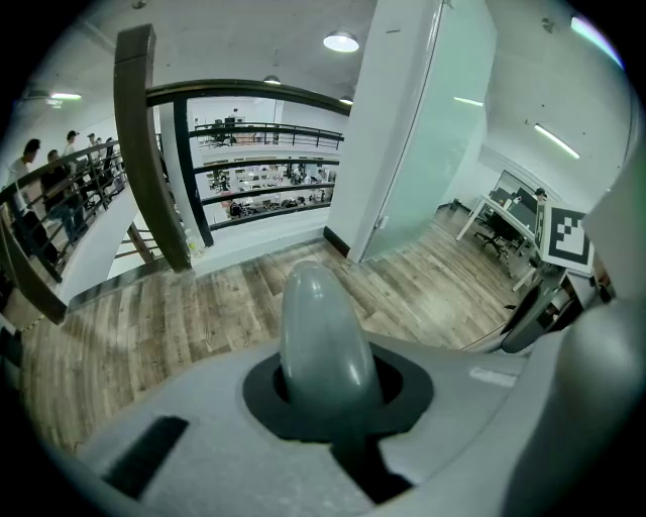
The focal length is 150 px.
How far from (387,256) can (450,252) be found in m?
1.009

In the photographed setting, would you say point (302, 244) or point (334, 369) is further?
point (302, 244)

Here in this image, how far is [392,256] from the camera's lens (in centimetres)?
124.8

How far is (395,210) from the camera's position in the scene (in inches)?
35.59

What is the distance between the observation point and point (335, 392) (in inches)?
2.23

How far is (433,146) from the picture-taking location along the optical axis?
2.198 feet

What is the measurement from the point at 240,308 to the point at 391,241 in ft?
3.690

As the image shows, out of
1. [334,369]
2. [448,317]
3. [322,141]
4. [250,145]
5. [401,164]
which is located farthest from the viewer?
[322,141]

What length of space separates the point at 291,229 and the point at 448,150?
127.9cm

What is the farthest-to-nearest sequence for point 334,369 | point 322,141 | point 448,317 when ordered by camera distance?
point 322,141 > point 448,317 > point 334,369

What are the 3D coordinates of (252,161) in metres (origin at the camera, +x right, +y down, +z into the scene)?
(-0.418, -0.529, 0.714)

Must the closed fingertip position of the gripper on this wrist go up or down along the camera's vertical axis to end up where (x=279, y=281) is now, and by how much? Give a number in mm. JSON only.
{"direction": "down", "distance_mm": 94}

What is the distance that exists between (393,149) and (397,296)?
0.861 meters

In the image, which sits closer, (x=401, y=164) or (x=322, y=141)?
(x=401, y=164)

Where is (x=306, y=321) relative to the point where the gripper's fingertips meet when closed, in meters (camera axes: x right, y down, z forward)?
(-0.019, -0.019, -0.035)

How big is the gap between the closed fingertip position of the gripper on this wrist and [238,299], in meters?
0.814

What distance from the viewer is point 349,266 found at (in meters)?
1.077

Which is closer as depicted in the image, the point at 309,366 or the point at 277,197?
the point at 309,366

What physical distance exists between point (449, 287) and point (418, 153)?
3.568 feet

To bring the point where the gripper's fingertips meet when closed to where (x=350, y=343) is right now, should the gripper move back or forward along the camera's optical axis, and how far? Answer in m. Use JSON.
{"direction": "back", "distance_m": 0.040}

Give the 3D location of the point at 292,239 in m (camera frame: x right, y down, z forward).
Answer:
(-0.265, -0.122, 1.092)

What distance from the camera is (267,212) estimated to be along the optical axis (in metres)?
0.968

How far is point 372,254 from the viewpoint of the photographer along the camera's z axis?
114.2cm

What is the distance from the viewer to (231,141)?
14.237 ft

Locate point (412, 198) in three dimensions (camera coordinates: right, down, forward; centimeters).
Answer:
(56.5, -39.2, 91.9)

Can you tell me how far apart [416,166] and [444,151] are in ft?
1.140

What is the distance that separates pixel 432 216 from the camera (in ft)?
4.472
